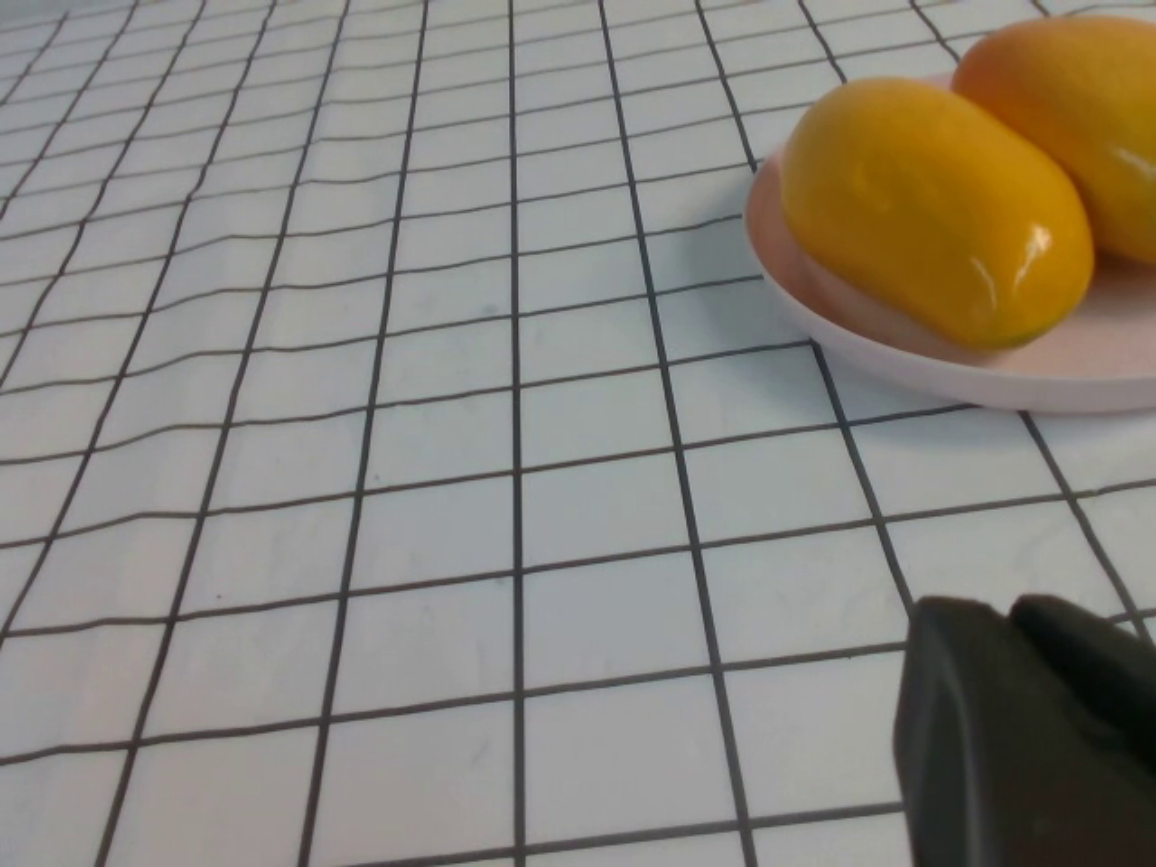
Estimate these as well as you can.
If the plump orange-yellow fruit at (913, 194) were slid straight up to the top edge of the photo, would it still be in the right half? yes
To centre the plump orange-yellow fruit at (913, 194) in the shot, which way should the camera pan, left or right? right
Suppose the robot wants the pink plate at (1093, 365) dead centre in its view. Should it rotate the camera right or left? right
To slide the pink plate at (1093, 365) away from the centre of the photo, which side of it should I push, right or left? left
